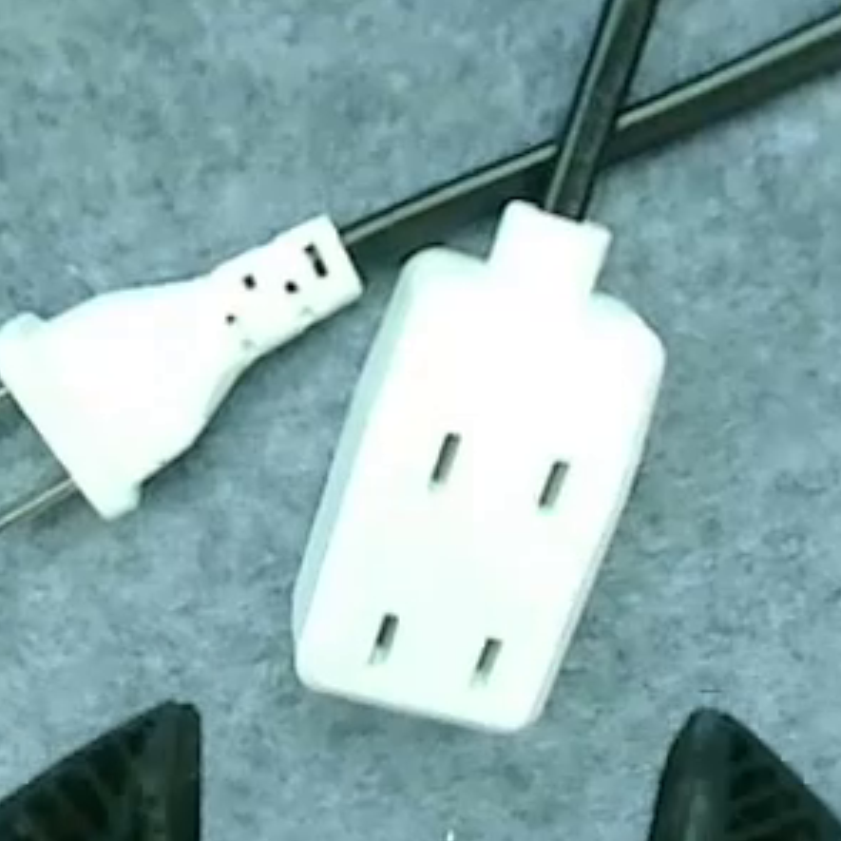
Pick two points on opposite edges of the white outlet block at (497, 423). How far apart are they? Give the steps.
Actual size ≈ 5.9 cm
Opposite edges: (406, 710), (562, 221)
Apparent size = √((562 - 406)² + (710 - 221)²) = 513 px
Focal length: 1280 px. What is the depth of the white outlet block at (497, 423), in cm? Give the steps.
Depth = focal length · actual size / apparent size = 1280 · 5.9 / 513 = 14.7 cm
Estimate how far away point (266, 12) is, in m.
0.144
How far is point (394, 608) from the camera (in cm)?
15.0
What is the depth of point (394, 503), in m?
0.145
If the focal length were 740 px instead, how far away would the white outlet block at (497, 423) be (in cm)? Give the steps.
Depth = focal length · actual size / apparent size = 740 · 5.9 / 513 = 8.5 cm
